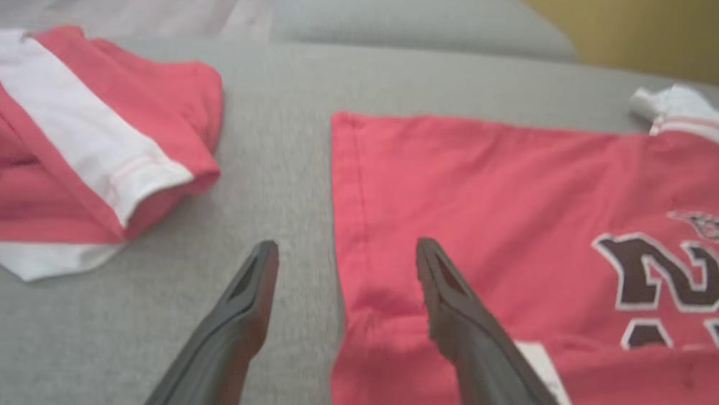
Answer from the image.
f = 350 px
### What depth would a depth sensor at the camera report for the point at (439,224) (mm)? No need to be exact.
Approximately 197 mm

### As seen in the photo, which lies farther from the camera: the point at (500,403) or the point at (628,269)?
The point at (628,269)

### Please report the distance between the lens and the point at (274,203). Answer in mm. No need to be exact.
Approximately 197 mm

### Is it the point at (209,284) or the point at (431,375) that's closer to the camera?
The point at (431,375)

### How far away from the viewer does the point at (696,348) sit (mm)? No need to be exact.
Approximately 156 mm

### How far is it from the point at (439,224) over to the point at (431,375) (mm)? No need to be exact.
Approximately 83 mm

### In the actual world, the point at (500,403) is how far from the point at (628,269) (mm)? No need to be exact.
Approximately 172 mm

